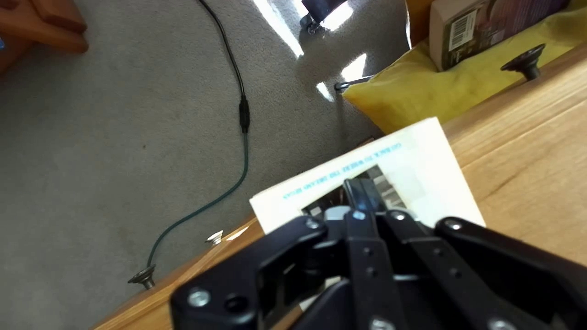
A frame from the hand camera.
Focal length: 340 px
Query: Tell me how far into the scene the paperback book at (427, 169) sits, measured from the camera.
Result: About 16.8 cm from the camera.
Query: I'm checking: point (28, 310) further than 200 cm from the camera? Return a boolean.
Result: false
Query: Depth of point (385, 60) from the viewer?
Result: Maybe 87.6 cm.
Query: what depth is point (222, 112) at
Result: Point (222, 112) sits about 99.0 cm away.
